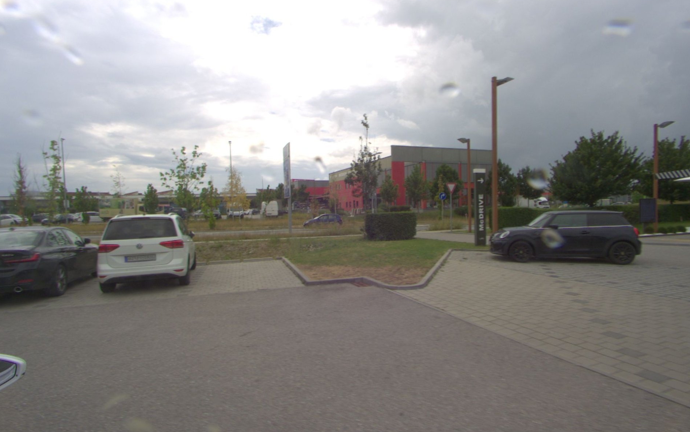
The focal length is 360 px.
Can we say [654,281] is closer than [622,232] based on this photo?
Yes

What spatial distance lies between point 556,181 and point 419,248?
17.8m

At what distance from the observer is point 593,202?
25.6 metres

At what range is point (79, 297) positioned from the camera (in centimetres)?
727

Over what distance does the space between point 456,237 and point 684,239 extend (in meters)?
10.8

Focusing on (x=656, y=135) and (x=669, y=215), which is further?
(x=669, y=215)

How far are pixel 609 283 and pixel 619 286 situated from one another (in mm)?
381

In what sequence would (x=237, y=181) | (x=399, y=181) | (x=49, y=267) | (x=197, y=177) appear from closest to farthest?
1. (x=49, y=267)
2. (x=197, y=177)
3. (x=237, y=181)
4. (x=399, y=181)

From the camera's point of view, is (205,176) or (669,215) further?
(669,215)

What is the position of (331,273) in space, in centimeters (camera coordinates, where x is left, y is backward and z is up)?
(33, -897, -138)

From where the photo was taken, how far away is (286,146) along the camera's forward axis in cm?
2501

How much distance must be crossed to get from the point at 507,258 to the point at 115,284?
10786 millimetres

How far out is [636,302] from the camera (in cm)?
589

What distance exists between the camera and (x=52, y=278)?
7072 mm

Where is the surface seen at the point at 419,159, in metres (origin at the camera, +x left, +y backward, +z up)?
(-13.19, -63.79, 9.58)

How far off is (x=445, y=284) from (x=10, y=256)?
8431 millimetres

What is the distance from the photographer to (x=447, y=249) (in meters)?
13.3

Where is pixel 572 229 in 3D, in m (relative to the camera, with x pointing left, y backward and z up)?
(-6.32, -9.99, -0.35)

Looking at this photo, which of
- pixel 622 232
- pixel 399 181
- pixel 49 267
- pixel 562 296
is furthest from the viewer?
pixel 399 181

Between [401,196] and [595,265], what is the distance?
52.9 m

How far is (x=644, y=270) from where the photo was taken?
890 cm

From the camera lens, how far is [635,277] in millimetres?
7945

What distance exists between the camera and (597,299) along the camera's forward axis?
6103 mm
